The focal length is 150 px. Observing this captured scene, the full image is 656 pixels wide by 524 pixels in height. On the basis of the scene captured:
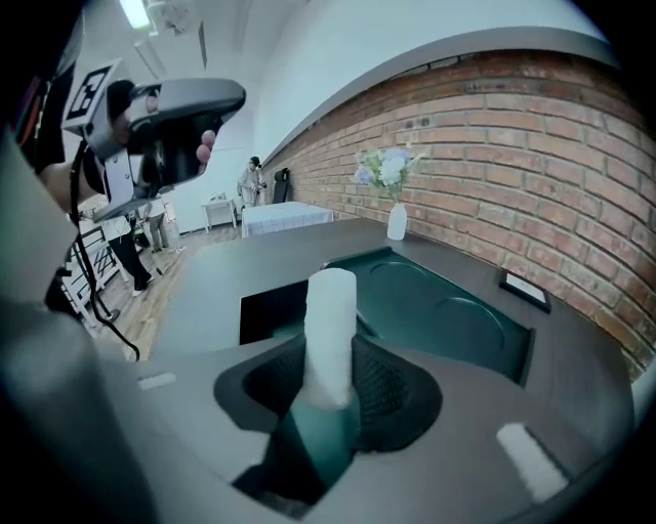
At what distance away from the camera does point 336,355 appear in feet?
0.292

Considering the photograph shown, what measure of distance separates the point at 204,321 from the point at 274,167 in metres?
2.898

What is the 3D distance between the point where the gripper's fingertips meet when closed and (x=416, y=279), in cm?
14.5

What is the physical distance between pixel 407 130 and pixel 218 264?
0.803m

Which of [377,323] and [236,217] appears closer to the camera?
[377,323]

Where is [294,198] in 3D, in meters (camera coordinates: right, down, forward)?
(-0.442, -0.753, 1.789)

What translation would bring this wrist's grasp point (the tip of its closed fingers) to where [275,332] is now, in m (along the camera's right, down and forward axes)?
(-0.065, 0.041, 0.075)

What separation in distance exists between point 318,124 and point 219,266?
4.078ft

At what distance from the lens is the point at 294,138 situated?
136.5cm

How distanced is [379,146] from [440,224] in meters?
0.449

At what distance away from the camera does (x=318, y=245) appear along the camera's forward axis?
47.4 cm

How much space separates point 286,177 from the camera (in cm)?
180.2

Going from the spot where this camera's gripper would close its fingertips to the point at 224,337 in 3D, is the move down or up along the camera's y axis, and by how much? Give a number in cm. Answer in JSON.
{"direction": "down", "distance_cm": 5.2}

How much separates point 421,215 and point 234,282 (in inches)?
25.61

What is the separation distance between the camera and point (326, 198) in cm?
113.6

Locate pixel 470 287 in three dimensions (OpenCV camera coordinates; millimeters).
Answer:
(312, 62, 271)

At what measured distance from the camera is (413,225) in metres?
0.586

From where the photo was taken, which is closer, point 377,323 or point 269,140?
point 377,323

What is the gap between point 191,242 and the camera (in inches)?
99.10

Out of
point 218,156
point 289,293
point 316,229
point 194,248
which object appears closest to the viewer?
point 289,293

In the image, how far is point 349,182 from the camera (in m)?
0.869

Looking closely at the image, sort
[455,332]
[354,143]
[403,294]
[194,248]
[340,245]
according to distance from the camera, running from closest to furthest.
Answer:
[455,332], [403,294], [340,245], [354,143], [194,248]

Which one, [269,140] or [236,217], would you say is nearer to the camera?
[269,140]

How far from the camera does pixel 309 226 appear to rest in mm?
675

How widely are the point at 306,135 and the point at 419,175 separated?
116.8 centimetres

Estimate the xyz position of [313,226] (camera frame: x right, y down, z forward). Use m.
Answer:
(-0.079, -0.146, 0.675)

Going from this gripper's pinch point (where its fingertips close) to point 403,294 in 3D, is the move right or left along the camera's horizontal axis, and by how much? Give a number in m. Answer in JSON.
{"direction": "right", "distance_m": 0.089}
